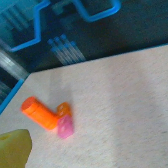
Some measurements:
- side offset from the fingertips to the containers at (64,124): Left by 12.5 centimeters
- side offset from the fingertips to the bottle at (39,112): Left by 19.4 centimeters
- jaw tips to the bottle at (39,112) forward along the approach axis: 29.0 centimeters
